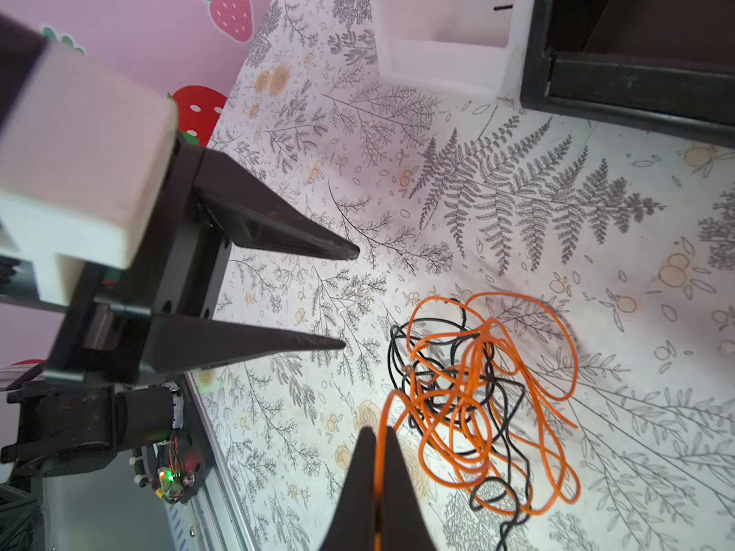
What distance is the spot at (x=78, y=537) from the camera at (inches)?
21.9 in
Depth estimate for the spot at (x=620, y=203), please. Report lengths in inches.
6.8 in
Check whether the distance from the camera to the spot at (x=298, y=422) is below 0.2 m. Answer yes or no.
no
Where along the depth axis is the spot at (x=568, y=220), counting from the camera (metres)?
0.187 m
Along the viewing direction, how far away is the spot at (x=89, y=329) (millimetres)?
116 mm
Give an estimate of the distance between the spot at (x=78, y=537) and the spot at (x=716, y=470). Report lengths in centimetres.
84.1 cm
